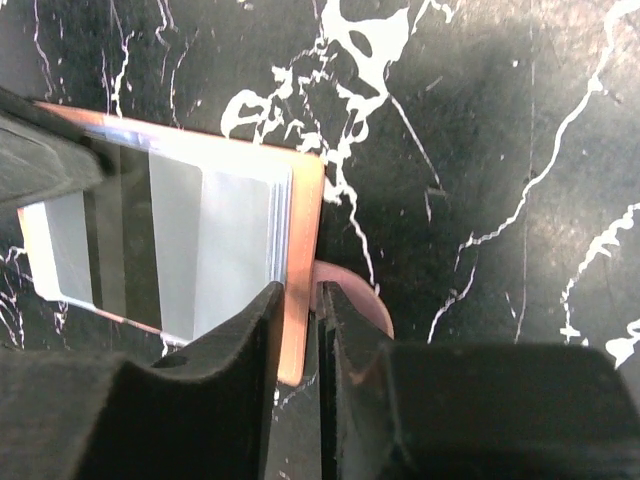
estimated depth of the spot at (13, 331):
262 millimetres
the spot at (545, 257) depth:
123 millimetres
range to the spot at (366, 88):
123 millimetres
further back: the spot at (587, 163) or the spot at (413, 253):
the spot at (413, 253)
depth of the spot at (276, 456):
210 millimetres
estimated depth of the spot at (387, 188):
133 millimetres
